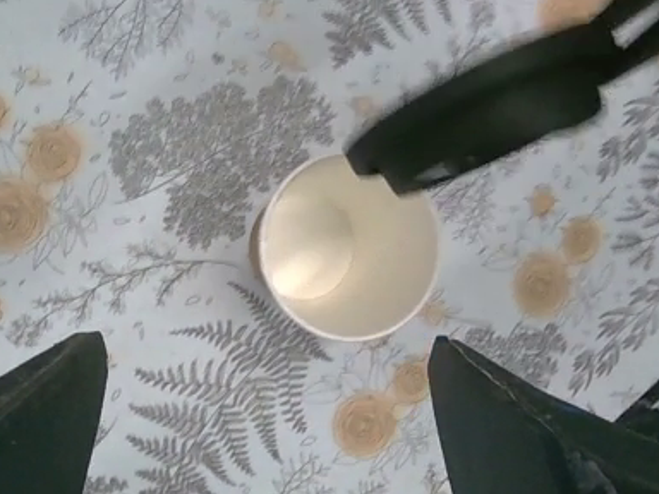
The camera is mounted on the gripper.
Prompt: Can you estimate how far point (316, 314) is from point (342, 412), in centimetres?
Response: 8.7 cm

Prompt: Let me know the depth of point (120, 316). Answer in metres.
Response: 0.365 m

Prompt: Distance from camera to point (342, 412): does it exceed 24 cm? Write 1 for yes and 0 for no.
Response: 1

